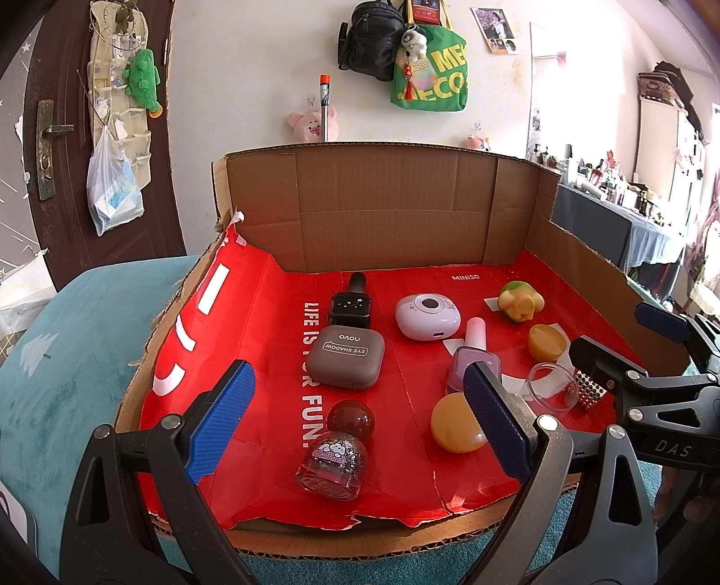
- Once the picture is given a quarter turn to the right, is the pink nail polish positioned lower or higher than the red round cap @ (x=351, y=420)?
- lower
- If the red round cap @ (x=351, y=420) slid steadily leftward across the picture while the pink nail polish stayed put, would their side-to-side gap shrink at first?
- no
